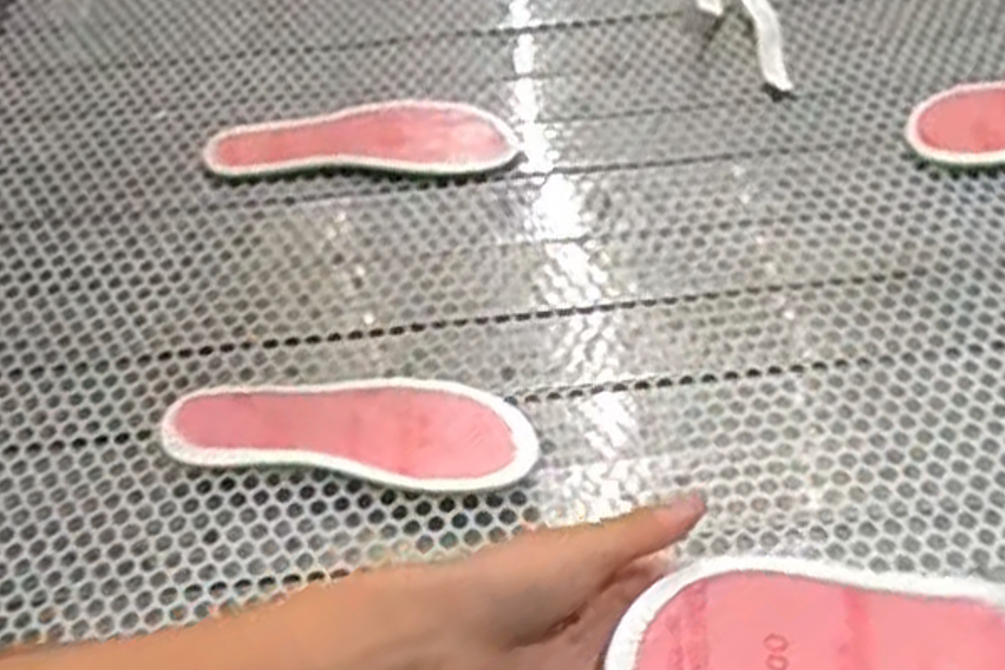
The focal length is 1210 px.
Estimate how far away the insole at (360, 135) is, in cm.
92.1
